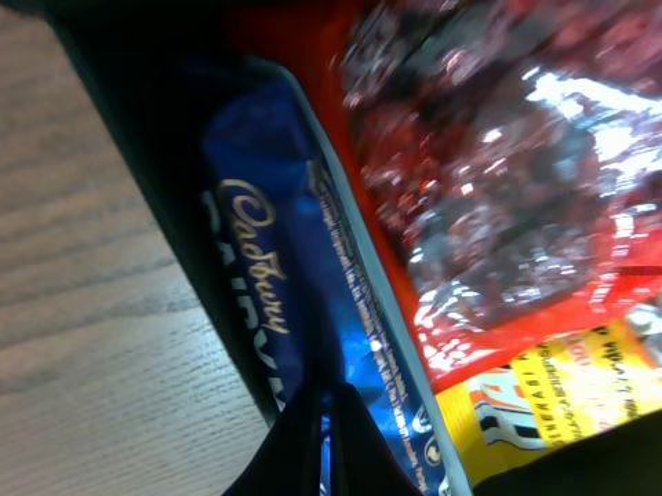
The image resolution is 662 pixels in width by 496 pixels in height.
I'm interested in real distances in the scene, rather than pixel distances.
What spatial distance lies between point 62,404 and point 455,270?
0.550 ft

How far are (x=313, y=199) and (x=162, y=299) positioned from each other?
10.9 cm

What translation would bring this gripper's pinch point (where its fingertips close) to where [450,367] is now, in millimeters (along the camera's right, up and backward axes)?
(30, 6, -8)

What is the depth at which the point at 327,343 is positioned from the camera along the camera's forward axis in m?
0.087

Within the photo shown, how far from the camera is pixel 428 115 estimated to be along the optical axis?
0.090 meters

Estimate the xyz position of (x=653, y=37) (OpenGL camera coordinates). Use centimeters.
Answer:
(6.0, 3.9, -8.4)

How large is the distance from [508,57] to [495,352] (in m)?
0.063

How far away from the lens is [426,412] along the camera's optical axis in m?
0.096

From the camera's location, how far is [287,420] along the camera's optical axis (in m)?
0.074

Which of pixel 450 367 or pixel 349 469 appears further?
pixel 450 367

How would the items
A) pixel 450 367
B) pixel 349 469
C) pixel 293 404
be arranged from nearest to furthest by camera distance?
pixel 349 469
pixel 293 404
pixel 450 367

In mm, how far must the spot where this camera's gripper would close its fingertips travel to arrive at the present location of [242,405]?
106

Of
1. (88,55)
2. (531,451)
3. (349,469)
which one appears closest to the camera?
(349,469)

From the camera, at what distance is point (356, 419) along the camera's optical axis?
0.075 meters

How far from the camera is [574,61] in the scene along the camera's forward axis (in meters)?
0.085

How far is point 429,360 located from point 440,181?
4.1 cm

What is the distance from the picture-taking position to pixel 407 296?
0.316ft

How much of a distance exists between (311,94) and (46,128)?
0.339ft

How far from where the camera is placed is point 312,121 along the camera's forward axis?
0.088 metres

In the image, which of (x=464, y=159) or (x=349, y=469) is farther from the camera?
(x=464, y=159)

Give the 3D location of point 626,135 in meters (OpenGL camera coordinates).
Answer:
(0.057, 0.022, -0.087)

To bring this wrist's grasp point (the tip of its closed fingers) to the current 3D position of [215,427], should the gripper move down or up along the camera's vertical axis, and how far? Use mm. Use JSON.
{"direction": "down", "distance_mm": 44}

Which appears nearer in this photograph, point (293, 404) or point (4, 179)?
point (293, 404)

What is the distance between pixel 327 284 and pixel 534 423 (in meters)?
0.104

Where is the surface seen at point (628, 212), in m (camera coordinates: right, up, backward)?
(0.060, 0.007, -0.091)

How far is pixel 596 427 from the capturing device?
0.469 ft

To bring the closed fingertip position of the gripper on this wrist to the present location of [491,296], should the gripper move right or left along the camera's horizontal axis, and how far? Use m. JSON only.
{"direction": "right", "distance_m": 0.037}
